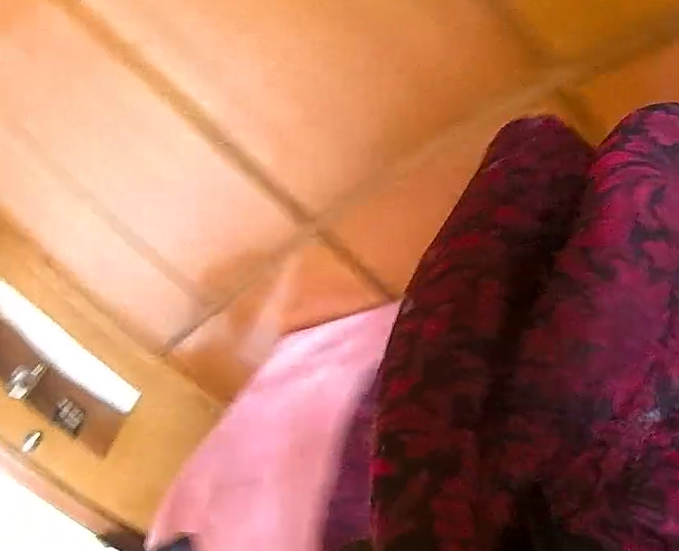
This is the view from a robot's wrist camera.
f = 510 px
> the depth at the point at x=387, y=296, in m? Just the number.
0.839
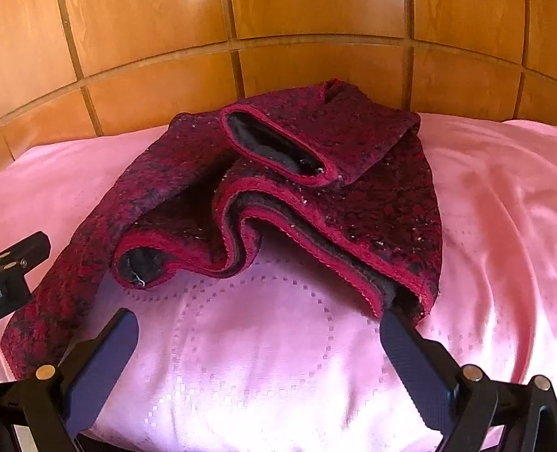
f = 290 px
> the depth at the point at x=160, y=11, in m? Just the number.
0.445
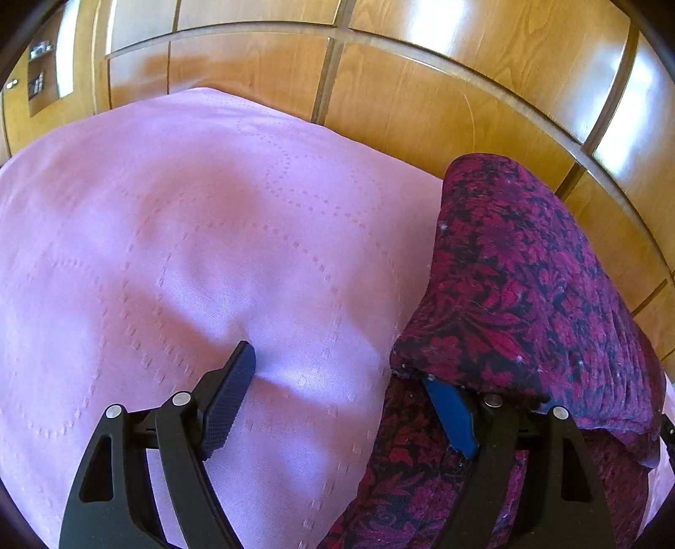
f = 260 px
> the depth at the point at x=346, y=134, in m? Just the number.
0.388
